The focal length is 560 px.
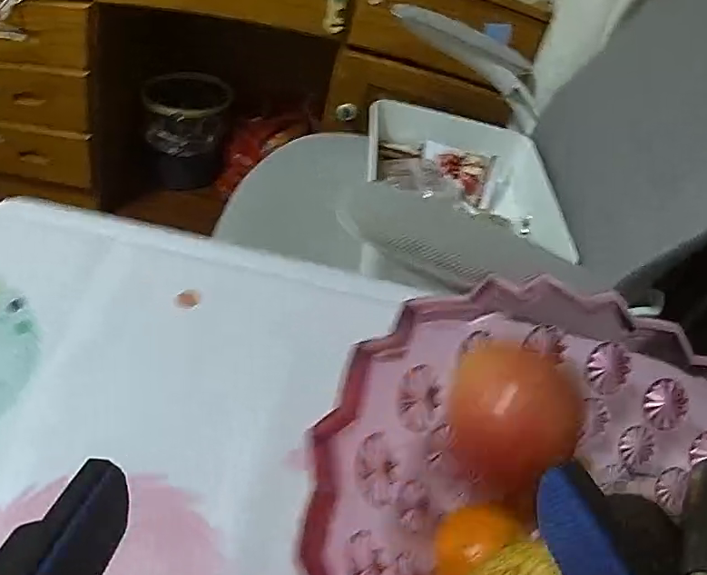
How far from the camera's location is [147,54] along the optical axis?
124.4 cm

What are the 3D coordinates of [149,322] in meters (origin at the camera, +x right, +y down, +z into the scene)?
(-0.112, 0.019, 0.295)

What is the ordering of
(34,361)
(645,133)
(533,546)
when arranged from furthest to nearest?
(645,133) > (34,361) > (533,546)

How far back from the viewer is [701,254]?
0.747m

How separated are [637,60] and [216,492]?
2.315 feet

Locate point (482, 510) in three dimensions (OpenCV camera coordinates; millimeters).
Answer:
(56, 94, 223)

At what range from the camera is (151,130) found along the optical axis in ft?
4.217

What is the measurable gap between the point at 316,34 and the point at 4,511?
0.923 m

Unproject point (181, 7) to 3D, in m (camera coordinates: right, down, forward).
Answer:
(-0.309, -0.521, 0.909)

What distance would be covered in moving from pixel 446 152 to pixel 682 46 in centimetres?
38.1

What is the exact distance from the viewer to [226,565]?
0.214 meters

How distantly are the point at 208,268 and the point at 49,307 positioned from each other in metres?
0.100

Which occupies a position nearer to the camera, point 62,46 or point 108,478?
point 108,478

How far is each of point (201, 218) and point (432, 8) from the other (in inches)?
30.02

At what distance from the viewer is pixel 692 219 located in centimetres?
43.3

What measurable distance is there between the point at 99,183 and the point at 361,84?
67.0 cm

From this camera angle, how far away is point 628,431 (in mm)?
286

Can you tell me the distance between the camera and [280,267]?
348 millimetres

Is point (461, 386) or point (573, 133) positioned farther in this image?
point (573, 133)

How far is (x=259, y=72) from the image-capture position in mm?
1406

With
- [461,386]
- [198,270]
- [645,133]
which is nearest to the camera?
[461,386]

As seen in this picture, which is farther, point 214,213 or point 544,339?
point 214,213

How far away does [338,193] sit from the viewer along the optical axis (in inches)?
30.16
